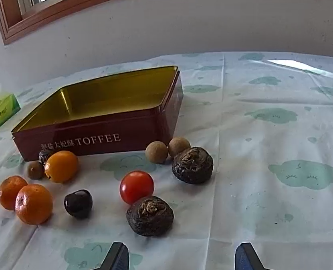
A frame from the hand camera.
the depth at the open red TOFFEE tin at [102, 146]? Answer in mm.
295 mm.
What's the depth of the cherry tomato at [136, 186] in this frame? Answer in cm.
19.7 cm.
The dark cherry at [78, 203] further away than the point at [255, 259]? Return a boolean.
True
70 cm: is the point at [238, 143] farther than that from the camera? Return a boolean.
False
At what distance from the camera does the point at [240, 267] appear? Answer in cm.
9.5 cm.
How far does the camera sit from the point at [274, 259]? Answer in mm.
140 mm.
